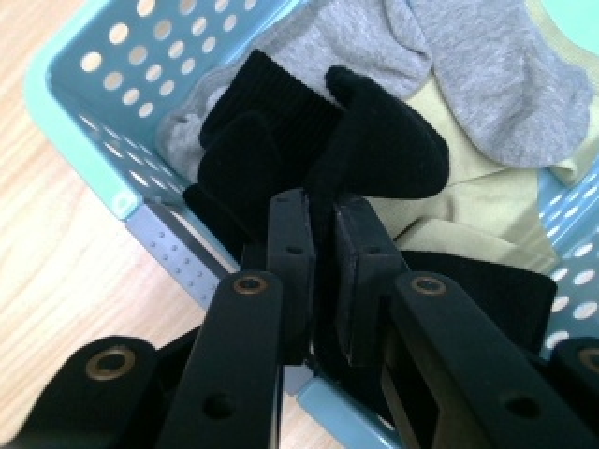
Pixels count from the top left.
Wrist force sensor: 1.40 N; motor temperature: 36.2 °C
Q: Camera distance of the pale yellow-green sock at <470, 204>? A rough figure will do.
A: 20 centimetres
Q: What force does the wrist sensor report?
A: The wrist force sensor reports 1.40 N.
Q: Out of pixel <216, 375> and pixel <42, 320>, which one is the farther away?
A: pixel <42, 320>
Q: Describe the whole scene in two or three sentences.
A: A black gripper reaches over a blue plastic basket with round holes in its sides, its jaws around some black fabric. The basket holds black, grey and pale yellow-green socks or similar knitted items. It rests on a light wood-look surface.
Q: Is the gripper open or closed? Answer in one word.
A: Closed
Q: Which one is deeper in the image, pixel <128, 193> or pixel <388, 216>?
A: pixel <388, 216>
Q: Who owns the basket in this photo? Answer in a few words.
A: The photo can't show that.
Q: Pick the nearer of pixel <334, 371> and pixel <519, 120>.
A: pixel <334, 371>
